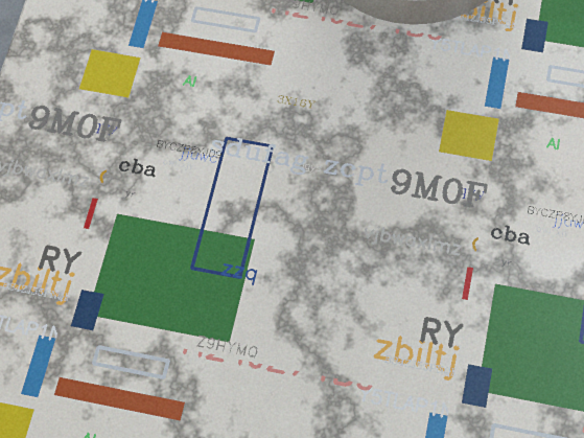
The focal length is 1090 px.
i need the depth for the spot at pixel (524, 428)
0.590 m
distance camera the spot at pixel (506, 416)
0.593 m
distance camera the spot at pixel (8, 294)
0.639 m
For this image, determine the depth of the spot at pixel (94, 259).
0.643 m
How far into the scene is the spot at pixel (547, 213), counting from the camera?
0.634 m
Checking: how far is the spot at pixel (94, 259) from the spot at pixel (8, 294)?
0.053 m
